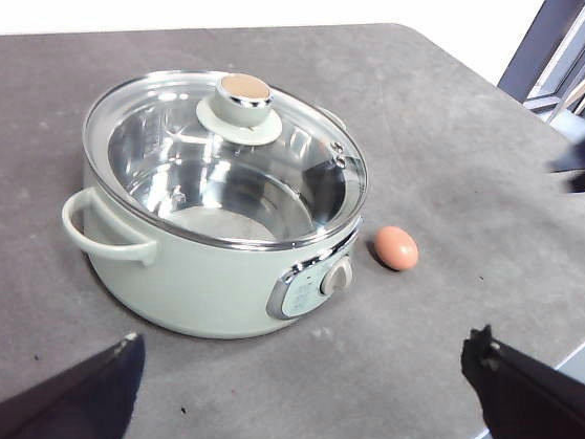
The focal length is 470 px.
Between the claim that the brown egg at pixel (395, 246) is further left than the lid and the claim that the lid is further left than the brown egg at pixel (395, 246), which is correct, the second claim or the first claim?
The second claim
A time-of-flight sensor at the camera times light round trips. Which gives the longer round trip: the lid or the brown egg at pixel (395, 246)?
The brown egg
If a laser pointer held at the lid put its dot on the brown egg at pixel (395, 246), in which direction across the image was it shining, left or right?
Right
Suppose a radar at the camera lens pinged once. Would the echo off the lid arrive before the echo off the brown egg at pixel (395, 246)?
Yes
